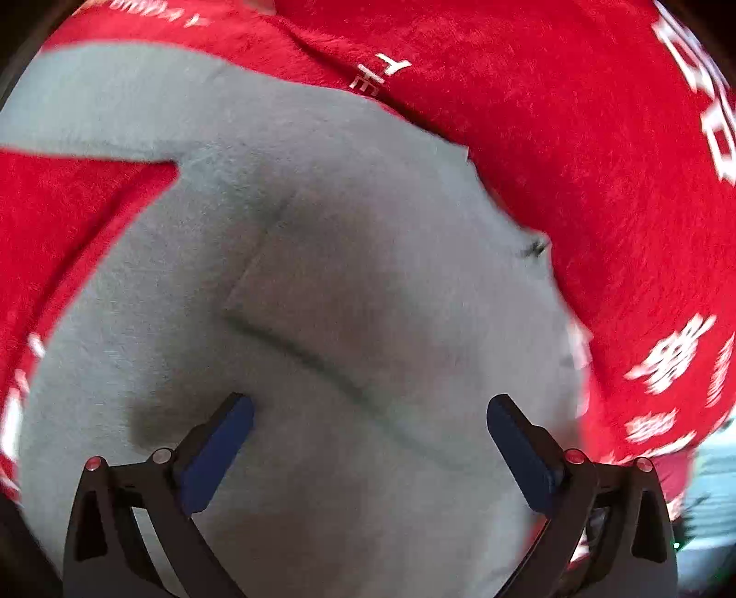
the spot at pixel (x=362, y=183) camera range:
16.5 cm.
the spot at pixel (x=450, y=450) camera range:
14.8 cm.
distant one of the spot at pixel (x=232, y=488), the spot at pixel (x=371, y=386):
The spot at pixel (x=371, y=386).
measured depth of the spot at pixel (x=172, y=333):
9.4 cm.
